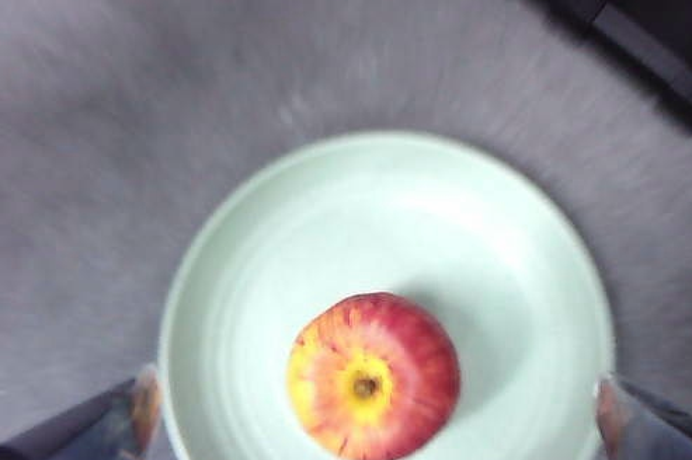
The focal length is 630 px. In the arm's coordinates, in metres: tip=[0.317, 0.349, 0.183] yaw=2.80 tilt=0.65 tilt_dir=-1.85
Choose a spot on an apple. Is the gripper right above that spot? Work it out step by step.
Apple: at (375, 376)
Spot straight below the gripper: (391, 413)
Offset right in the picture ≈ -0.006 m
Offset up in the picture ≈ 0.014 m
Picture right, in the arm's axes = (cos(yaw), sin(yaw)) = (cos(2.80), sin(2.80)) = (-0.942, 0.335)
Picture up, in the arm's axes = (-sin(yaw), cos(yaw)) = (-0.335, -0.942)
Move = offset right * picture right + offset up * picture up = -0.006 * (-0.942, 0.335) + 0.014 * (-0.335, -0.942) = (0.001, -0.015) m
New position = tip + move = (0.317, 0.349) + (0.001, -0.015) = (0.318, 0.334) m
Length of the move = sqrt(0.001^2 + (-0.015)^2) = 0.015 m
Lined up (within 0.02 m)? 0.015 < 0.02, so yes
